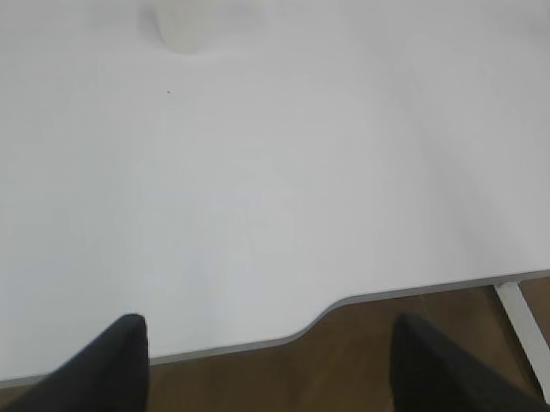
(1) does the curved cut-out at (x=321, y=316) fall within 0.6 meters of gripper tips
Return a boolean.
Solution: true
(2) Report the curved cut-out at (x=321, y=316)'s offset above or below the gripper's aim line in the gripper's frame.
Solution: 0.132 meters down
